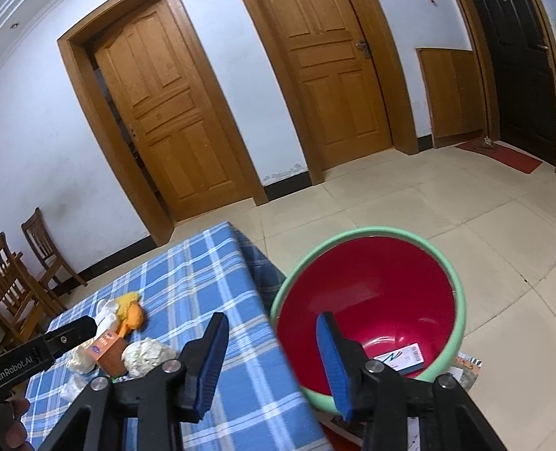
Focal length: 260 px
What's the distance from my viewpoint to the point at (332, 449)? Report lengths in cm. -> Roughly 12.7 cm
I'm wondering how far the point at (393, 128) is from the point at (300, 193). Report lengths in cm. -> Roughly 104.7 cm
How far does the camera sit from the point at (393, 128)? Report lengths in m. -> Roughly 1.946 m
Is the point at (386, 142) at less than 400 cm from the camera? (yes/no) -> Yes
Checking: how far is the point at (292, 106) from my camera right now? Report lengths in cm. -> Roughly 160.6 cm
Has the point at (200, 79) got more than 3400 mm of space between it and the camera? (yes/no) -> No
